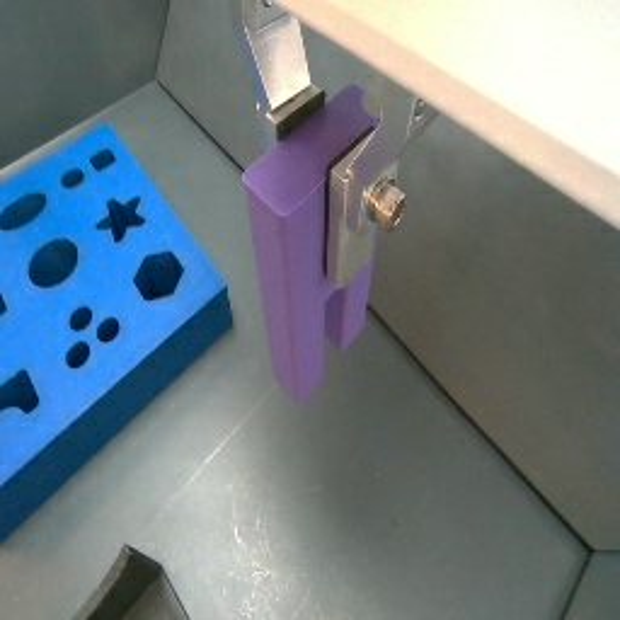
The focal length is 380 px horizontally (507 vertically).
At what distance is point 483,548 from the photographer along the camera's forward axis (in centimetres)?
29.7

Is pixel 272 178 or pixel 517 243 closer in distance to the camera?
pixel 272 178

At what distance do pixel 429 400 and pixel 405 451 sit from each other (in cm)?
4.5

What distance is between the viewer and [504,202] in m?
0.308

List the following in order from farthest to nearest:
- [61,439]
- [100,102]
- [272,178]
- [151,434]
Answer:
1. [100,102]
2. [151,434]
3. [61,439]
4. [272,178]

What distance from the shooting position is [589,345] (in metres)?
0.283

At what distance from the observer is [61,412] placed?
28.0cm

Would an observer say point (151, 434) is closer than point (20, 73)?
Yes

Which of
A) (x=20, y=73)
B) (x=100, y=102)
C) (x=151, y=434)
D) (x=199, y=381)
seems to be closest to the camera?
(x=151, y=434)

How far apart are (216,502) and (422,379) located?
0.662ft

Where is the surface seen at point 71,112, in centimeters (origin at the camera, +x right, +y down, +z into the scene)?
(-29.6, -19.0, 47.9)

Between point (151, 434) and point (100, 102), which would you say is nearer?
point (151, 434)

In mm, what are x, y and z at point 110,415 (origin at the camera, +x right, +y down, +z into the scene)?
(-157, 64, 306)

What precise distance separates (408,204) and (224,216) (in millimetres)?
205

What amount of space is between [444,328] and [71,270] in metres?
0.364

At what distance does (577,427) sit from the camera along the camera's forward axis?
291mm

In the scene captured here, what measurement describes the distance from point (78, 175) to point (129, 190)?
2.54 inches

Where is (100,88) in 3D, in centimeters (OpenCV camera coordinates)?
(-26.6, -21.9, 49.2)

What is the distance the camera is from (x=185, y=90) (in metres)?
0.500

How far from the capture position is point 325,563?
0.290m

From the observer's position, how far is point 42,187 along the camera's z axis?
14.79 inches

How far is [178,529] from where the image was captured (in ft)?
0.971

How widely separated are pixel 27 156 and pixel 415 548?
0.542m
